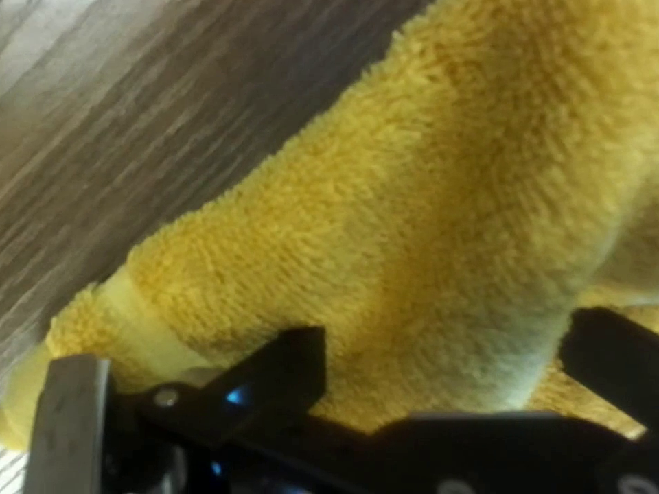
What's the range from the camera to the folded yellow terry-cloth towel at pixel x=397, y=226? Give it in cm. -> 11.7
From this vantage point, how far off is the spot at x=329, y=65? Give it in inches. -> 4.9
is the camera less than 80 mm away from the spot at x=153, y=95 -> No
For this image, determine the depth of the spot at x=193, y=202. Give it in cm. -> 13.5
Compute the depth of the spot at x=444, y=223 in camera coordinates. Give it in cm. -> 11.4
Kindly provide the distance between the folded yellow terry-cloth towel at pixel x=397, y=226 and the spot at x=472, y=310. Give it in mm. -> 26
